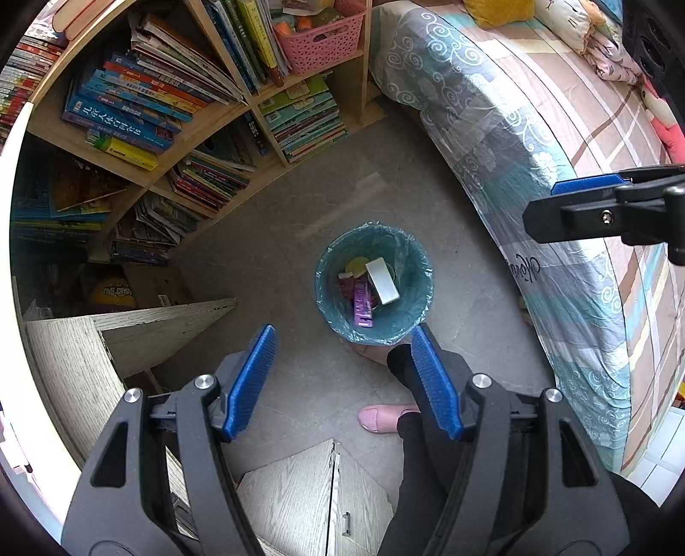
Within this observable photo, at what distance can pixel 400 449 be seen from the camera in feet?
2.50

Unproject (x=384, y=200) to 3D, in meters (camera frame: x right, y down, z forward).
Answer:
(0.131, -0.217, 0.827)

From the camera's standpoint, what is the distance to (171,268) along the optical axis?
77.1cm

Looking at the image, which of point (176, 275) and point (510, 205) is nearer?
point (510, 205)

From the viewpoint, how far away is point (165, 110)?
37.3 cm

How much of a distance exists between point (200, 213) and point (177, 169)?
200mm

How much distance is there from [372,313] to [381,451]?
1.751ft

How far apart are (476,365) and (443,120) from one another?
30.29 inches

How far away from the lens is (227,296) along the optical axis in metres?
0.81

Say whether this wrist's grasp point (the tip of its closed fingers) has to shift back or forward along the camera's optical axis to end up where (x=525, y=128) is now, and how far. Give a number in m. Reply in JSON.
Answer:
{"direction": "forward", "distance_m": 0.241}

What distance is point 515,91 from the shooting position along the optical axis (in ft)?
1.18

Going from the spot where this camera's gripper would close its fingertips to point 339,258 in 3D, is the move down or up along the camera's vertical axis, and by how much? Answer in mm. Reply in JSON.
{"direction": "up", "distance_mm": 56}

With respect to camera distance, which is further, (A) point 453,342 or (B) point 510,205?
(A) point 453,342

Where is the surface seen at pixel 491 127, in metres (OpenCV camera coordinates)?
(0.310, -0.295, 0.435)

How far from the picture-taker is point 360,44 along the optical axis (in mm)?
442

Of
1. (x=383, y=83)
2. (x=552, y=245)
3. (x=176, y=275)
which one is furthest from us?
(x=176, y=275)

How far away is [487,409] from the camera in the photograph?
0.06m

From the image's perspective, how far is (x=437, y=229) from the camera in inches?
32.17

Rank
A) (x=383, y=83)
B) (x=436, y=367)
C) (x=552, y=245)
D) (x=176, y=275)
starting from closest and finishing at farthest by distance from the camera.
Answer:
(x=436, y=367), (x=552, y=245), (x=383, y=83), (x=176, y=275)

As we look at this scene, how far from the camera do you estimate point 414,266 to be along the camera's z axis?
57.5 centimetres

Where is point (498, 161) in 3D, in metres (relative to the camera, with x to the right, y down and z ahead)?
(0.344, -0.237, 0.484)

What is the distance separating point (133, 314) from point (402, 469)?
3.195ft

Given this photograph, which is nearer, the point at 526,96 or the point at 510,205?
the point at 526,96

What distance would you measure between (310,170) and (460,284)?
2.036 ft

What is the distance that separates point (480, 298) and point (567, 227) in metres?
0.82

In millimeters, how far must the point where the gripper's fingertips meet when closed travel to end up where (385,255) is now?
525

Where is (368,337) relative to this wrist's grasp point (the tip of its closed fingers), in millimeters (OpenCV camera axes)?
(50, 109, 398)
